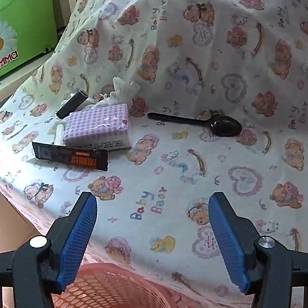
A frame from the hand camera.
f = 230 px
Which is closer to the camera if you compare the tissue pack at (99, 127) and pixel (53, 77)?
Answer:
The tissue pack at (99, 127)
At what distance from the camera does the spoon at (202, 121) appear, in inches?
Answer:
Approximately 10.6 inches
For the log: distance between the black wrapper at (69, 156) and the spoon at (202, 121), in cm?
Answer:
Approximately 15.6 centimeters
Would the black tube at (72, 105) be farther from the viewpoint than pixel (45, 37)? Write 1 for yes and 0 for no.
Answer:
0
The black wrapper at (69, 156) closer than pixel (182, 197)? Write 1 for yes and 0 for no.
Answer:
0
